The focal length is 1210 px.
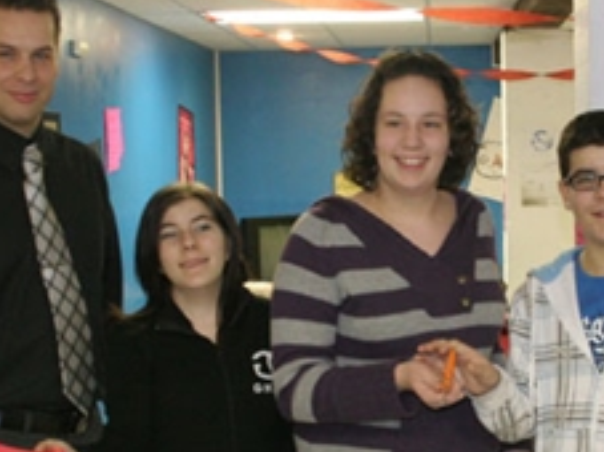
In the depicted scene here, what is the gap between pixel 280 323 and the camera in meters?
2.16

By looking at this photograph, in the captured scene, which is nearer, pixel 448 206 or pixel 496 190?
pixel 448 206

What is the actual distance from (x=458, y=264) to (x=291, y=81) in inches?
389

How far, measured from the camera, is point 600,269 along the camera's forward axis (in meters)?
2.15

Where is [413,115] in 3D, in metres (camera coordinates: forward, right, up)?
(2.17, 0.20, 0.20)

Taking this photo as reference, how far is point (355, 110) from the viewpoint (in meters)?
2.27

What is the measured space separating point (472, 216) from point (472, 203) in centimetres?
4

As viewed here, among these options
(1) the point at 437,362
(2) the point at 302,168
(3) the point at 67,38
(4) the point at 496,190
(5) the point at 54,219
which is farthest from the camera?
(2) the point at 302,168

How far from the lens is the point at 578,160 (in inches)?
83.9

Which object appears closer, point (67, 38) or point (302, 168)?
point (67, 38)

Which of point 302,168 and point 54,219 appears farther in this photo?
point 302,168

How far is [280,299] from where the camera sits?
216 centimetres

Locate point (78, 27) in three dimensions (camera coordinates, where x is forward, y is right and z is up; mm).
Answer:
(7616, -1329, 1184)

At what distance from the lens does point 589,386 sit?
2.07m

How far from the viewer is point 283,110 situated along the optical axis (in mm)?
11964

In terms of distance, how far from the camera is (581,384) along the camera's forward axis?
208cm

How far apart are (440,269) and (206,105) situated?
9.51m

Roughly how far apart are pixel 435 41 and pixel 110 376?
950cm

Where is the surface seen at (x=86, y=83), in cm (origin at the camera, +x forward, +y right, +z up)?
(764, -129, 85)

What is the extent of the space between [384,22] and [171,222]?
24.8 feet

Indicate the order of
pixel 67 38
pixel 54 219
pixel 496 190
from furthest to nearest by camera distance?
pixel 496 190, pixel 67 38, pixel 54 219

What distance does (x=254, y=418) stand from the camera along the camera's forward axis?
2.27 meters

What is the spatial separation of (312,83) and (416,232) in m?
9.85
